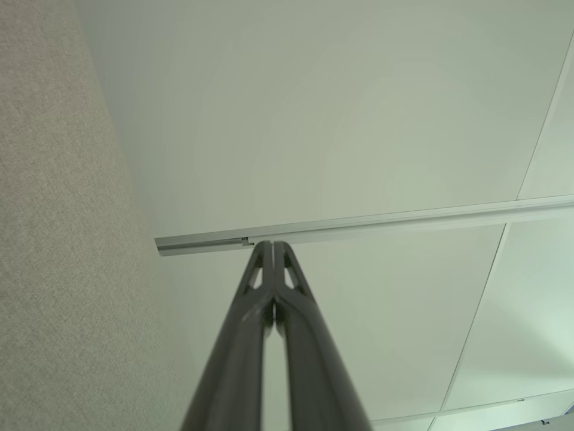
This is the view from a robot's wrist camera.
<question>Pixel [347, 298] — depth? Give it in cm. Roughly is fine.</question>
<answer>93cm</answer>
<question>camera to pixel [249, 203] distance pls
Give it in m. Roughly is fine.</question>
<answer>0.78m</answer>
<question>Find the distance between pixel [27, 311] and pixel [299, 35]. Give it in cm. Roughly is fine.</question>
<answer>65cm</answer>
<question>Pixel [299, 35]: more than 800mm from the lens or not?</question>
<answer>no</answer>
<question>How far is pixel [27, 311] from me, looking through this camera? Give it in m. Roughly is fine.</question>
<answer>0.18m</answer>
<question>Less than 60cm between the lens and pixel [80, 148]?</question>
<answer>yes</answer>
